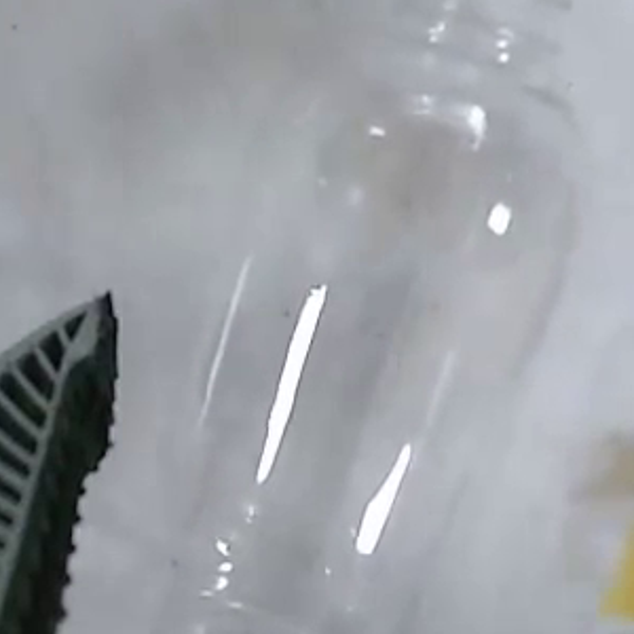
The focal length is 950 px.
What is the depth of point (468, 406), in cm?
14.6
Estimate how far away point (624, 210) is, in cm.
13.8
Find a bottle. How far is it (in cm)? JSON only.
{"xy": [389, 299], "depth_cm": 14.2}
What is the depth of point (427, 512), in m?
0.151
